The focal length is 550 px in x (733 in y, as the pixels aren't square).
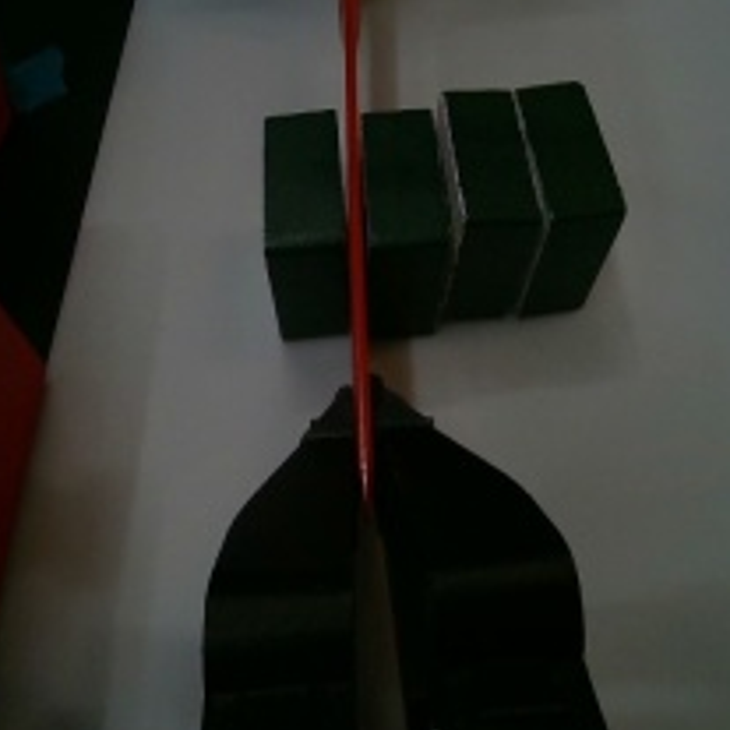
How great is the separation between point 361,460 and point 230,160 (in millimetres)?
121

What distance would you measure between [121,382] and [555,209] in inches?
5.15

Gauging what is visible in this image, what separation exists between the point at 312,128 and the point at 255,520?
94 millimetres

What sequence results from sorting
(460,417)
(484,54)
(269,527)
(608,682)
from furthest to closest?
(484,54), (460,417), (608,682), (269,527)

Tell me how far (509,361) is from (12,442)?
14.2cm

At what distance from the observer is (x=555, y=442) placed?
6.11 inches

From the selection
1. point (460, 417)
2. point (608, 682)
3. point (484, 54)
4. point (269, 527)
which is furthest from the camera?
point (484, 54)

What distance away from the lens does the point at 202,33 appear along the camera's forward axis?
22.3 centimetres

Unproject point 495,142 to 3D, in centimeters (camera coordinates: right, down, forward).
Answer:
(3.5, -4.4, 14.4)

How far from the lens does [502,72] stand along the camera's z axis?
0.688 feet

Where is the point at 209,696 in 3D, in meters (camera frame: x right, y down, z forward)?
(-0.020, 0.032, 0.071)

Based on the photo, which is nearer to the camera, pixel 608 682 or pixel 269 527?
pixel 269 527

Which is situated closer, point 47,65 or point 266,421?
point 266,421

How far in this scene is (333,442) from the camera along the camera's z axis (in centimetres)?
11.1

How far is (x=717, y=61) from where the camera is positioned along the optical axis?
0.21 metres

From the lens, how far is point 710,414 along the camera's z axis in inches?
6.23

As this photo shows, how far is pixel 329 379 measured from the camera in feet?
0.54

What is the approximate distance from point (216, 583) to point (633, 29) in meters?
0.23

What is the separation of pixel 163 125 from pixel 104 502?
11.2 centimetres

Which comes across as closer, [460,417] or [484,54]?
[460,417]

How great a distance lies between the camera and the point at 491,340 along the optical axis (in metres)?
0.17

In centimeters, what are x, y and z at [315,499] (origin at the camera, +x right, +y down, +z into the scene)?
(-0.8, 1.7, 9.2)

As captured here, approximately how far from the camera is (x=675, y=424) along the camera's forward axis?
0.16 metres
